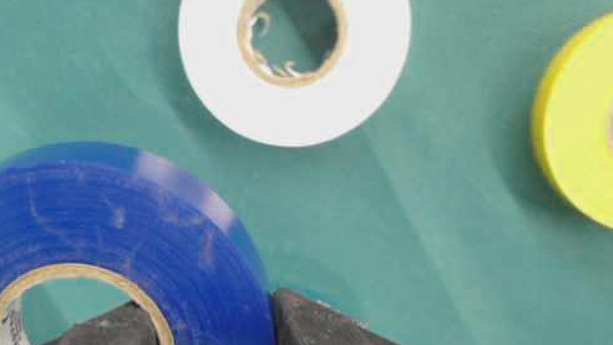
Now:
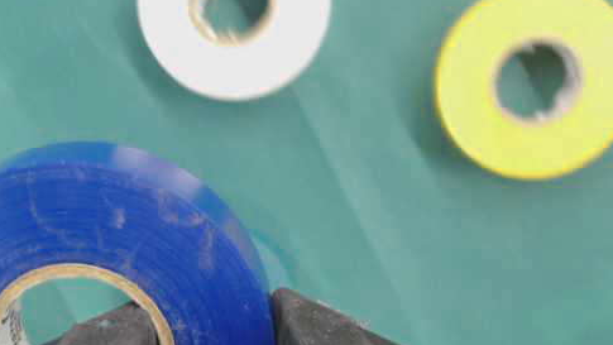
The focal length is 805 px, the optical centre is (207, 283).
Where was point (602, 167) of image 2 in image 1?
out of view
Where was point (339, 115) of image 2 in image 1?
[418, 160]
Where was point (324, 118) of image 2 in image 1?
[400, 163]
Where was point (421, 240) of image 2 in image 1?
[517, 303]
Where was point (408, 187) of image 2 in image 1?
[502, 242]
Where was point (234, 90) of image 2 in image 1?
[296, 138]
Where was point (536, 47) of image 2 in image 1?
out of view
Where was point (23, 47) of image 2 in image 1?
[42, 89]
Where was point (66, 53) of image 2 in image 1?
[92, 95]
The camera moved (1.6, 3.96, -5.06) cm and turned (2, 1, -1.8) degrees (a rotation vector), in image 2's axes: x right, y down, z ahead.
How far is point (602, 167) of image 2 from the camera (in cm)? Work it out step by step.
Match in image 1: out of view, so can't triangulate
Depth ≈ 33.0 cm
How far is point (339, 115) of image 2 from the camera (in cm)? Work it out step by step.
Match in image 1: (418, 160)
Lens distortion: small
With the camera's turn undone = (418, 160) rotated by (-2, -1, 1.8) degrees = (405, 195)
Disparity in y = 195 - 115 = 80 px
Pixels from centre = 195 - 283 = -88 px
Depth = (focal length * move down - pixels from centre * move ahead) / disparity = (805 * 3.96 - (-88) * (-5.06)) / 80 = (3187.8 - 445.28) / 80 = 2742.52 / 80 = 34.3 cm
